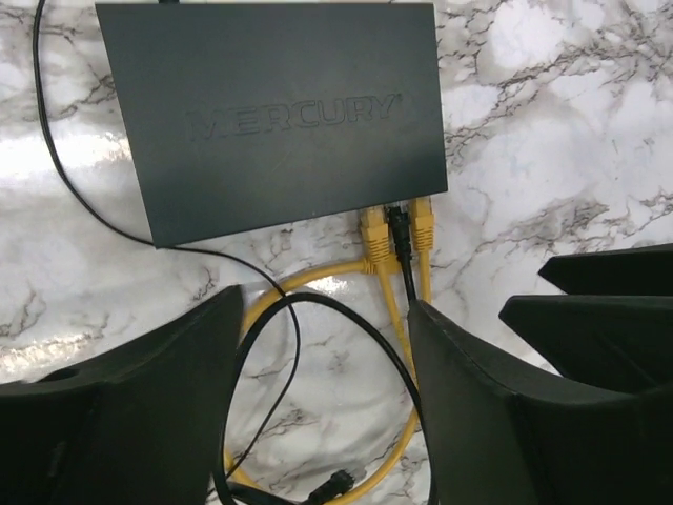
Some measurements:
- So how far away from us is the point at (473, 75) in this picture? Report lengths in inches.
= 10.2
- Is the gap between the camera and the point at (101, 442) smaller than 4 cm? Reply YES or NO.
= NO.
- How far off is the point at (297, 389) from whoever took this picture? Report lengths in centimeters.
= 24.8
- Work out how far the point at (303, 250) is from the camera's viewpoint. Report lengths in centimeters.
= 23.4
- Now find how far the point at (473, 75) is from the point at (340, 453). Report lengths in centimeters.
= 25.8
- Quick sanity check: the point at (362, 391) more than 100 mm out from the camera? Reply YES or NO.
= YES.
